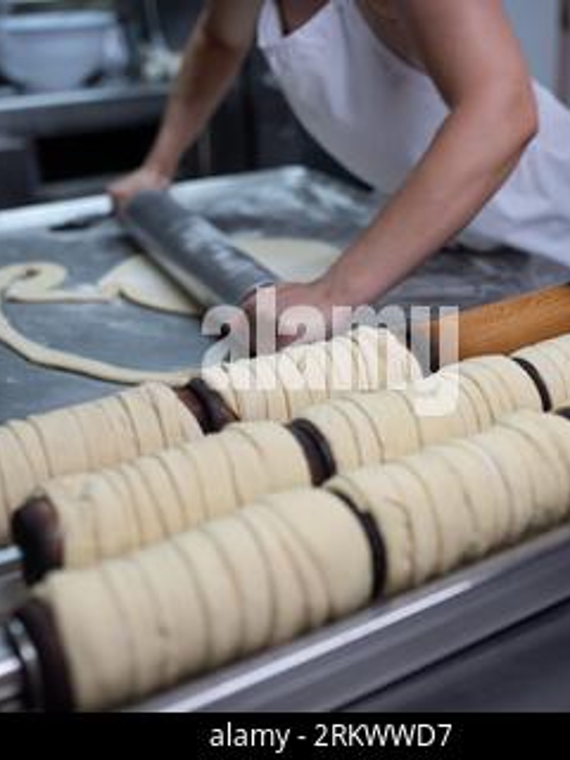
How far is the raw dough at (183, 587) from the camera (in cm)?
68.8
